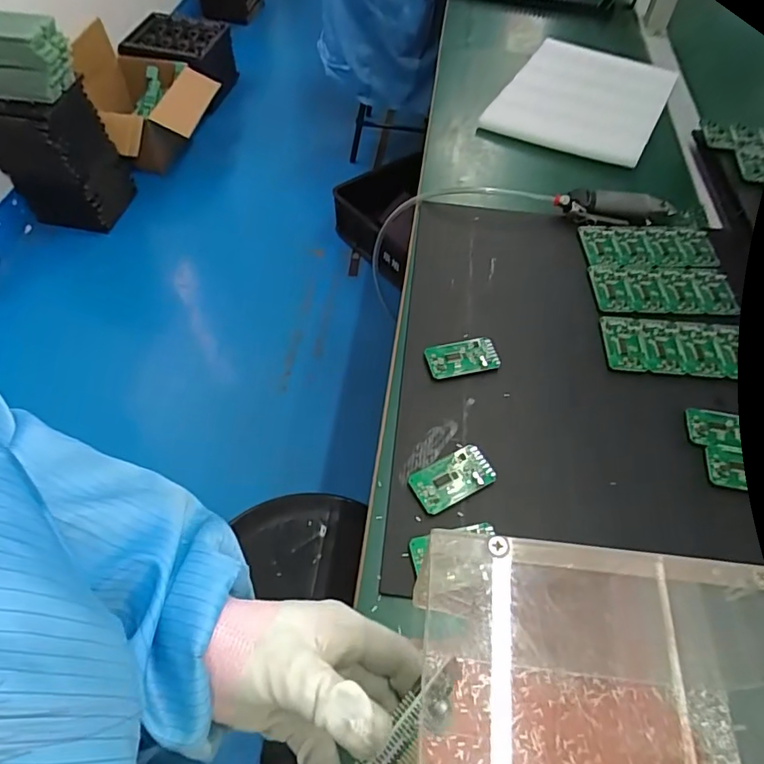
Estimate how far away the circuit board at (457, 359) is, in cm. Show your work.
Edge pixels: (426, 366), (497, 352)
Real size ≈ 7.5 cm
Size in pixels = √((497 − 426)² + (366 − 352)²) = 72 px
Focal length ≈ 530 px
Depth = focal length × real size ÷ size in pixels = 530 × 7.5 ÷ 72 = 55.2 cm
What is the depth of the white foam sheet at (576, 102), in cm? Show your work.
Edge pixels: (478, 126), (676, 74)
Real size ≈ 35.1 cm
Size in pixels = √((676 − 478)² + (126 − 74)²) = 205 px
Depth = focal length × real size ÷ size in pixels = 530 × 35.1 ÷ 205 = 90.7 cm
